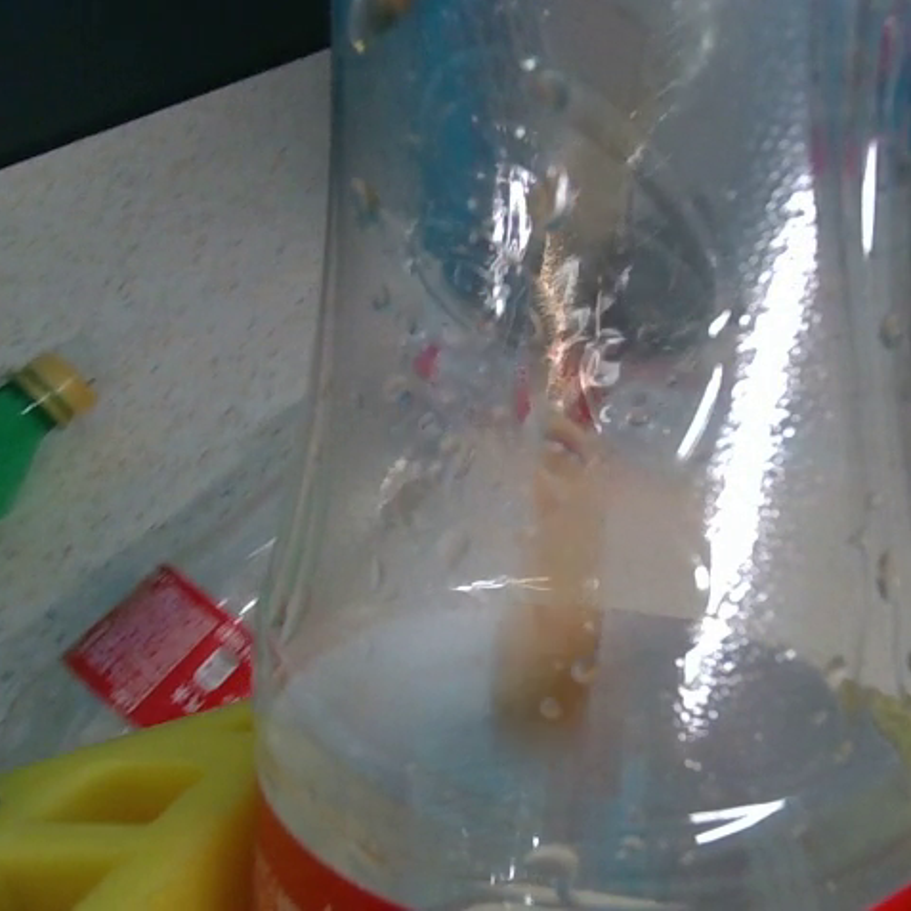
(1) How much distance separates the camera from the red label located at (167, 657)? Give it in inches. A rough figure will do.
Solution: 10
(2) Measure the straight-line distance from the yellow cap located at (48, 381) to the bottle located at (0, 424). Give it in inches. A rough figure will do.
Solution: 1
